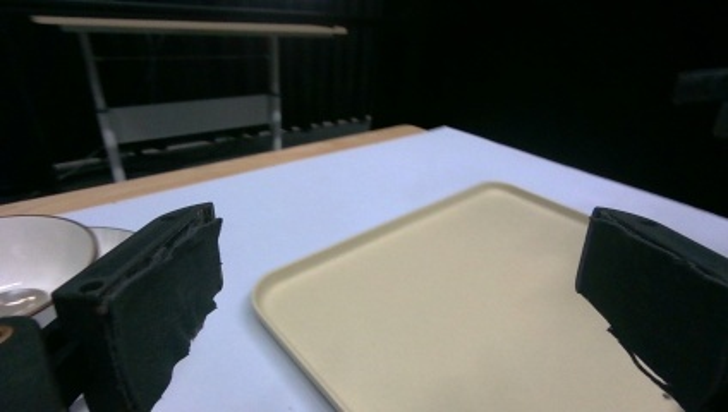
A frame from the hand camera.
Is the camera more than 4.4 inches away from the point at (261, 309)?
yes
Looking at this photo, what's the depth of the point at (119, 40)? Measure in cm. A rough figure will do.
156 centimeters from the camera.
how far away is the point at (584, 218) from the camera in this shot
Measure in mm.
The camera is 445 millimeters from the point at (584, 218).
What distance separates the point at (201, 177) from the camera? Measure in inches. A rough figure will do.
It's 21 inches away.
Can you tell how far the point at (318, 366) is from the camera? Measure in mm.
Somewhere near 243 millimeters.
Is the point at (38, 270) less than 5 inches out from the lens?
no
